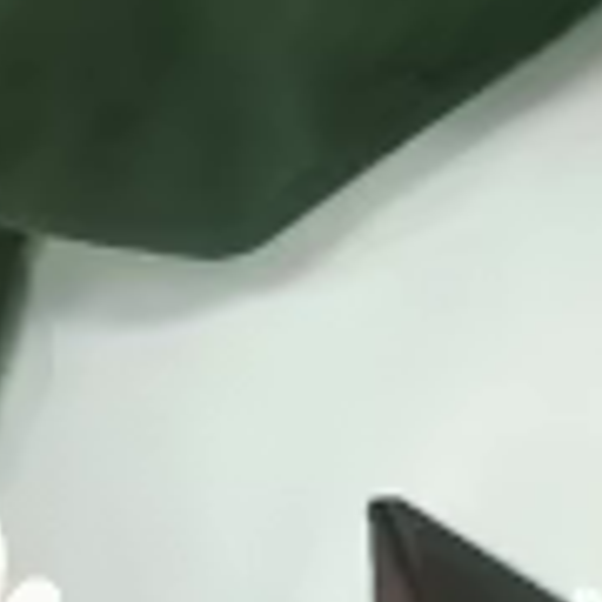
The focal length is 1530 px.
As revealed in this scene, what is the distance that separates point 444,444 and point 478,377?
0.051 ft

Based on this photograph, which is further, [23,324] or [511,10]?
[23,324]

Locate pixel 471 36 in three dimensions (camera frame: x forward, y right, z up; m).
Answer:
(0.229, 0.025, 0.039)

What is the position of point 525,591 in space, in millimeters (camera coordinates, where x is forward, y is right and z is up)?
(165, 23, -31)

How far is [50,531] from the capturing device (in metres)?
0.330

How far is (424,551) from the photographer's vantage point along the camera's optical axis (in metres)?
0.177

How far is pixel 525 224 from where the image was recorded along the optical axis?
0.235m

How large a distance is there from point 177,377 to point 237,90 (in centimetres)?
6.4

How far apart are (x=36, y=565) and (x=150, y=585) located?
34 mm

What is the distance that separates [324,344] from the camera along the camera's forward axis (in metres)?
0.266

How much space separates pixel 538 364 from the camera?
242 millimetres

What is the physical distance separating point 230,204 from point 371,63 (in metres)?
0.038

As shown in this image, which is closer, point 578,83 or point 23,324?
point 578,83

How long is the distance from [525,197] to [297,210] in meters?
0.042

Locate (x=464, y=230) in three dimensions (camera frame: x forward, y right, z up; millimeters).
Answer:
(241, 25, 11)

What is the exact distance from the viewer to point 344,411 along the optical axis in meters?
0.269

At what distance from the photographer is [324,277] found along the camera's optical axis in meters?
0.261

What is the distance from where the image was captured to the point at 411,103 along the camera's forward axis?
0.241 metres

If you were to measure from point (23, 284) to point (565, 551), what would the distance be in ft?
0.397

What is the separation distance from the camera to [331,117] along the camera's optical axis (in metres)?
0.247
